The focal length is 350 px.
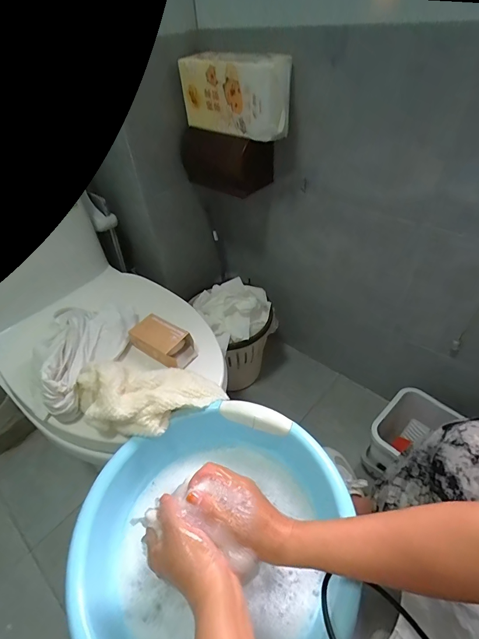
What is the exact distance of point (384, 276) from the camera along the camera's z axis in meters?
0.835

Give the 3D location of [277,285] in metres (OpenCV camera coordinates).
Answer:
(0.118, -0.104, 1.070)

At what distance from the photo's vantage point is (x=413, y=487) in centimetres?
55.0

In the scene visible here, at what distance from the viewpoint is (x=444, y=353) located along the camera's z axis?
81.3 centimetres

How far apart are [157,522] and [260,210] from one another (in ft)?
2.513

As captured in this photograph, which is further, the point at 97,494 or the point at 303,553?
the point at 97,494

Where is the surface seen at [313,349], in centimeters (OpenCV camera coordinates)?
(24.5, 9.9, 113.8)

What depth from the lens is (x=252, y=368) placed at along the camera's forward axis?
3.353 ft

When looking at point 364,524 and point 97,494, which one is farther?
point 97,494

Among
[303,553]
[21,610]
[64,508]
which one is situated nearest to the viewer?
[303,553]

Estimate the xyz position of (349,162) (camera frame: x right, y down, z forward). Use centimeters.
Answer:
(25.1, -35.8, 79.1)

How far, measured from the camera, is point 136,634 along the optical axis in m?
0.411

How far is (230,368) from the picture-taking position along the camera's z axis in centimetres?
97.9

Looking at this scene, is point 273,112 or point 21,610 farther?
point 21,610

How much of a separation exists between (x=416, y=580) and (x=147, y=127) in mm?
898

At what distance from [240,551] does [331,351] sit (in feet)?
2.658

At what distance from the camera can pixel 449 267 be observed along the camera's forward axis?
0.722 m

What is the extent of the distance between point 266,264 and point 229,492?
2.494ft

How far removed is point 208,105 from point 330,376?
861 mm

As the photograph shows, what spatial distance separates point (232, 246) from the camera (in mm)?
1087

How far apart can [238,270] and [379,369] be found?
53.4 centimetres

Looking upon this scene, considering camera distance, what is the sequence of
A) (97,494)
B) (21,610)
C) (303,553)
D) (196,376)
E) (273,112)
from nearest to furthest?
(303,553), (97,494), (196,376), (273,112), (21,610)

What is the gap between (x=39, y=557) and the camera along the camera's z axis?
2.670 ft
